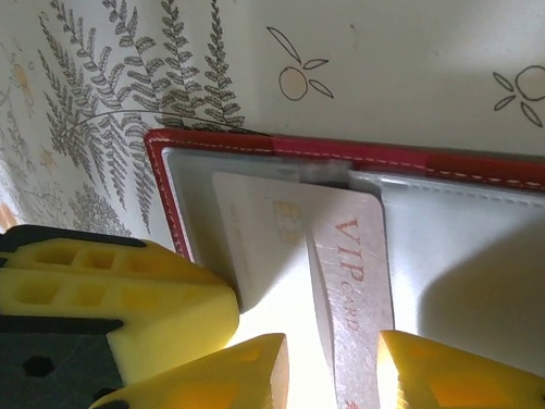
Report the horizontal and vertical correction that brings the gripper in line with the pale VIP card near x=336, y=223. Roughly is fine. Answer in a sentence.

Lining up the fingers on the pale VIP card near x=336, y=223 means moving them 0.00 meters right and 0.02 meters up.

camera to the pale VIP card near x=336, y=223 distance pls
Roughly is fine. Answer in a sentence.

The pale VIP card near x=336, y=223 is at a depth of 0.10 meters.

